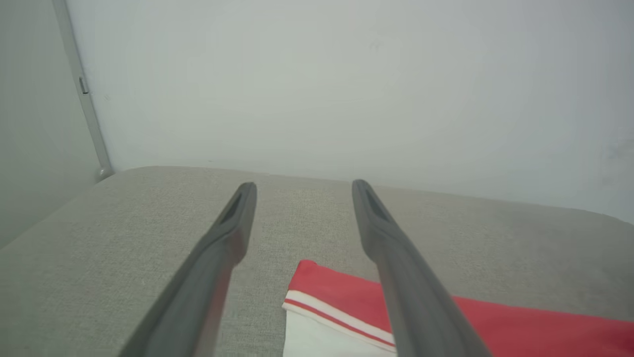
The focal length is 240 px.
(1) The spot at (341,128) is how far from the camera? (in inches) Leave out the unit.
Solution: 23.6
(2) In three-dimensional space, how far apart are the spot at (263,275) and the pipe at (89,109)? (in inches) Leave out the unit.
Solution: 25.6
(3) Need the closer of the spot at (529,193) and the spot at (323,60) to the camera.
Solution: spot at (323,60)
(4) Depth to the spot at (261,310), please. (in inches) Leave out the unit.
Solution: 8.9
